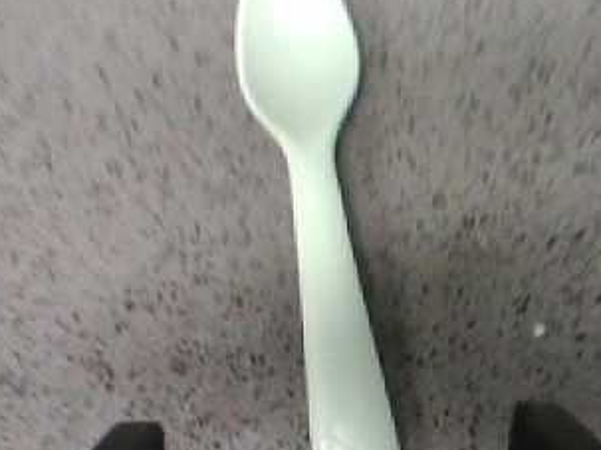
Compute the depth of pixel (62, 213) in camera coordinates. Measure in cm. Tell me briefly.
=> About 27.7 centimetres from the camera.
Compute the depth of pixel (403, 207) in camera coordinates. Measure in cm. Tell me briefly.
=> About 26.0 centimetres from the camera.
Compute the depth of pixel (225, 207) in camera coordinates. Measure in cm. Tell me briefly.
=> About 26.8 centimetres from the camera.
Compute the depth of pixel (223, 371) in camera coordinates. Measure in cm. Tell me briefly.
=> About 26.1 centimetres from the camera.
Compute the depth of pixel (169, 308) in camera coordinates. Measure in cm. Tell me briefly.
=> About 26.7 centimetres from the camera.
